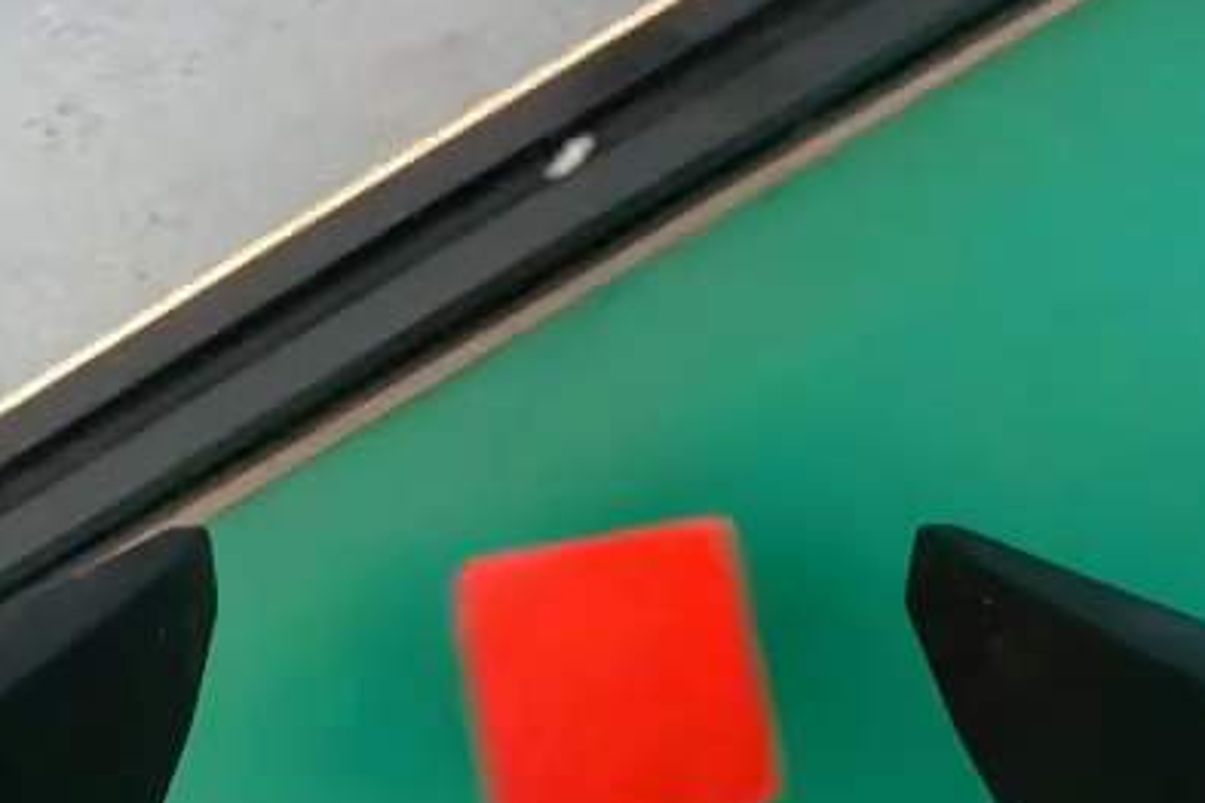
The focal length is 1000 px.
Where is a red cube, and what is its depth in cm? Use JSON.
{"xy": [614, 672], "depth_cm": 10.4}
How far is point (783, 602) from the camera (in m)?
0.130
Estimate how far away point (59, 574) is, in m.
0.139
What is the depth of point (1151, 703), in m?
0.073
